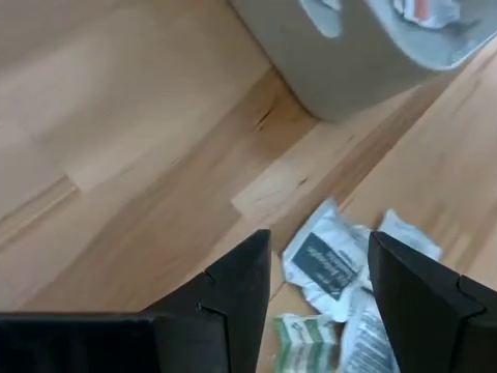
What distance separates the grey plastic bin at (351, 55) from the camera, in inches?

5.6 inches

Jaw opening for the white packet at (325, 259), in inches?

1.9 inches

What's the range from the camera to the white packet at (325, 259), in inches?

7.2 inches

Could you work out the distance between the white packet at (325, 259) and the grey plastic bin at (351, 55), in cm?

10.3 centimetres

